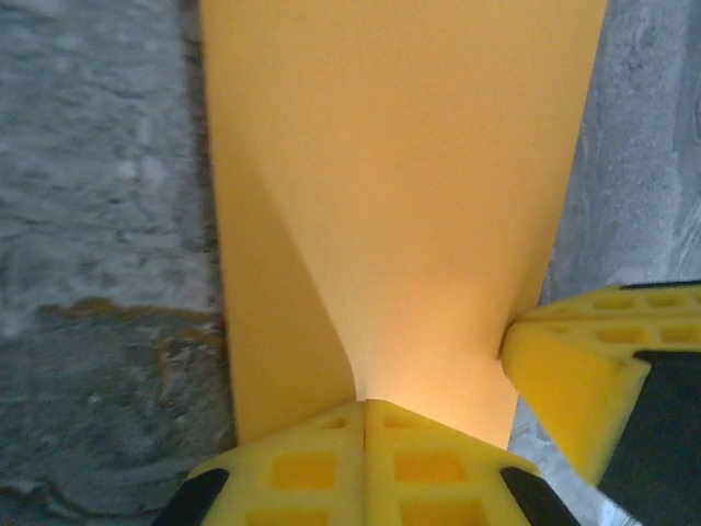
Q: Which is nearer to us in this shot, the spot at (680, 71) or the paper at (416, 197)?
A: The paper at (416, 197)
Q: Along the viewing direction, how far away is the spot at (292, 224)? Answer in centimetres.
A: 6.5cm
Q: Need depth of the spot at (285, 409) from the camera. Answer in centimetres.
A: 7.7cm
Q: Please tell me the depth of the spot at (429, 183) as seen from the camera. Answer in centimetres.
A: 8.1cm
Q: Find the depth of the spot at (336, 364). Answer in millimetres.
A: 82mm
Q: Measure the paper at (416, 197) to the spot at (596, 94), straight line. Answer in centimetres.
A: 6.9cm
